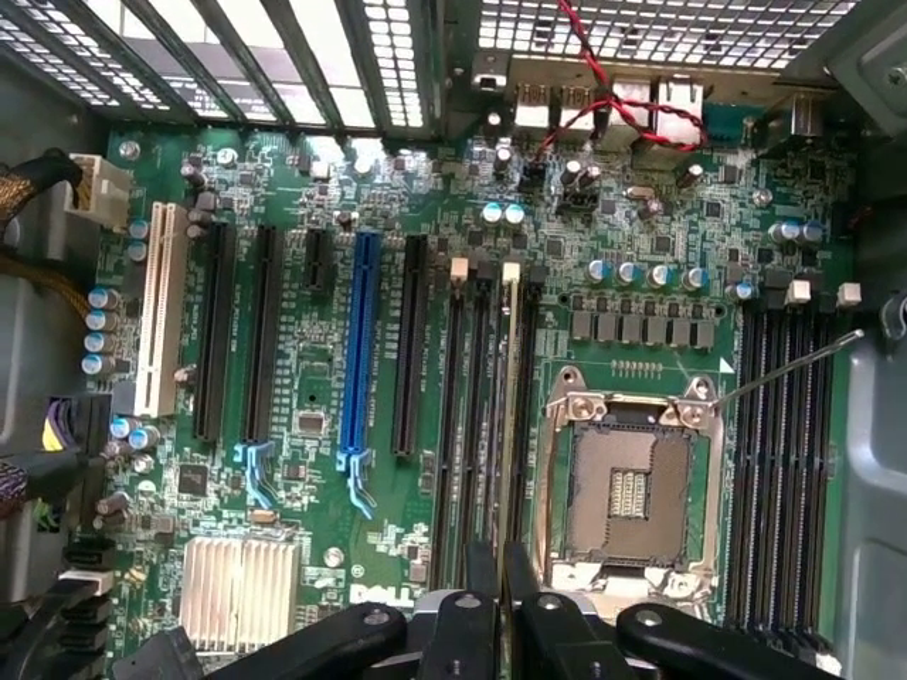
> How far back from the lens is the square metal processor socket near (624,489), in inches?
9.2 inches
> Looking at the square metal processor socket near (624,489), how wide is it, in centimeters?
4.8 centimeters
